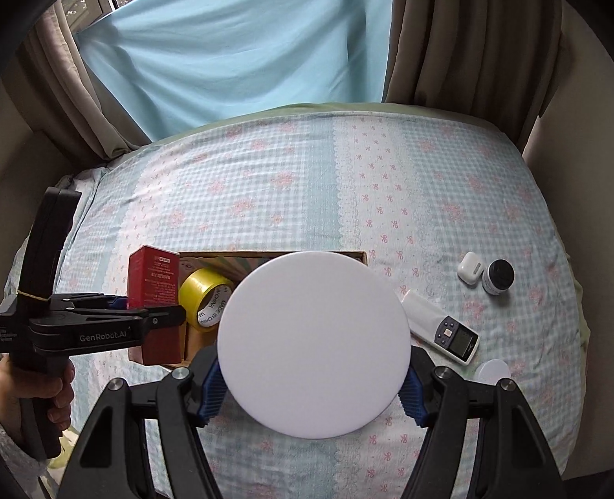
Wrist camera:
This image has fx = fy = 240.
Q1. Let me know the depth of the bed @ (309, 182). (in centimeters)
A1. 48.5 centimeters

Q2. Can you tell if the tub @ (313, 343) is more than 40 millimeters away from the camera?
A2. Yes

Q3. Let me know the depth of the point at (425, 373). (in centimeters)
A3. 7.4 centimeters

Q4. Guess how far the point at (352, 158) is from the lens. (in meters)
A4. 0.501 meters

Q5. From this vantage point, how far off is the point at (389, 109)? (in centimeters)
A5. 57.4 centimeters

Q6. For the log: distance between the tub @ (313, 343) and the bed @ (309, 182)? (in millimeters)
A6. 444 millimeters

